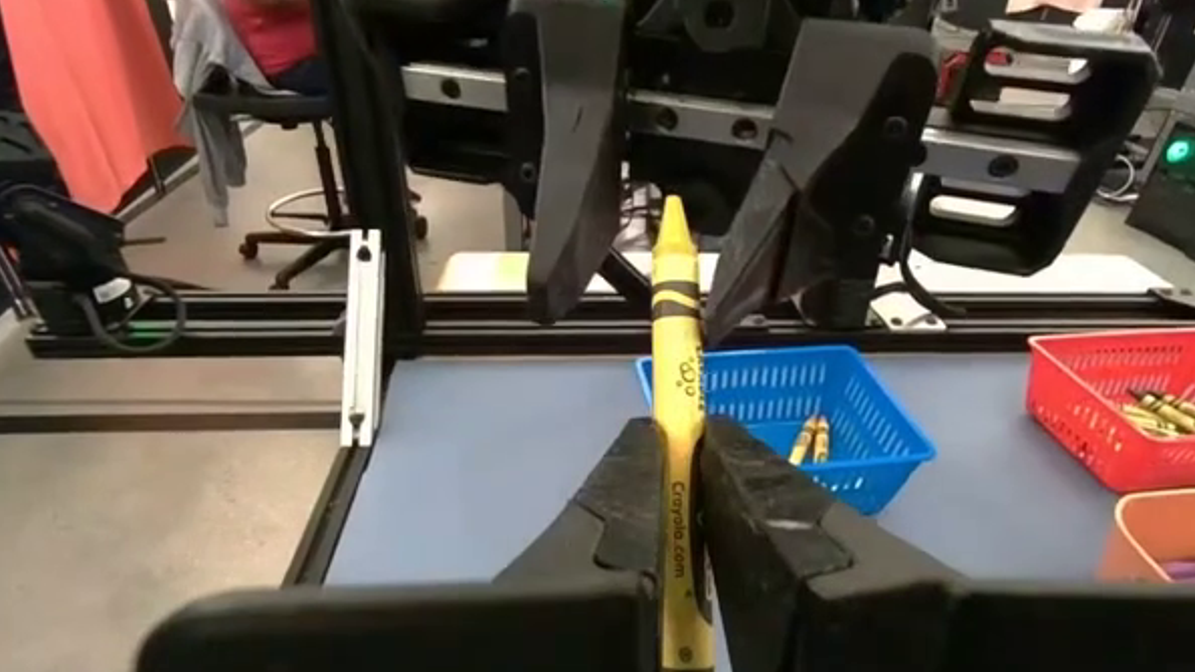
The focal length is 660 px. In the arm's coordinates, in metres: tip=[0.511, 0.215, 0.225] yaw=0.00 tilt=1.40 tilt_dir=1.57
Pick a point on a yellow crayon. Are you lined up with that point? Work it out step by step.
Yellow crayon: pixel (676, 332)
Spot straight below the gripper: (681, 459)
Error right in the picture ~ -0.001 m
Error up in the picture ~ 0.011 m
Picture right, in the arm's axes = (cos(yaw), sin(yaw)) = (cos(0.00), sin(0.00)) = (1.000, 0.000)
Picture up, in the arm's axes = (-sin(yaw), cos(yaw)) = (0.000, 1.000)
Move = error right * picture right + error up * picture up = -0.001 * (1.000, 0.000) + 0.011 * (0.000, 1.000) = (-0.001, 0.011) m
Goal = tip + move = (0.511, 0.215) + (-0.001, 0.011) = (0.510, 0.226) m
Distance to move = sqrt((-0.001)**2 + 0.011**2) = 0.011 m
Lined up (within 0.02 m)? 0.011 < 0.02, so yes
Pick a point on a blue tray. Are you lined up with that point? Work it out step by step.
Blue tray: pixel (793, 423)
Spot straight below the gripper: (681, 459)
Error right in the picture ~ 0.114 m
Error up in the picture ~ 0.287 m
Picture right, in the arm's axes = (cos(yaw), sin(yaw)) = (cos(0.00), sin(0.00)) = (1.000, 0.000)
Picture up, in the arm's axes = (-sin(yaw), cos(yaw)) = (0.000, 1.000)
Move = error right * picture right + error up * picture up = 0.114 * (1.000, 0.000) + 0.287 * (0.000, 1.000) = (0.114, 0.287) m
Goal = tip + move = (0.511, 0.215) + (0.114, 0.287) = (0.625, 0.502) m
Distance to move = sqrt(0.114**2 + 0.287**2) = 0.309 m
Lined up (within 0.02 m)? 0.309 >= 0.02, so no
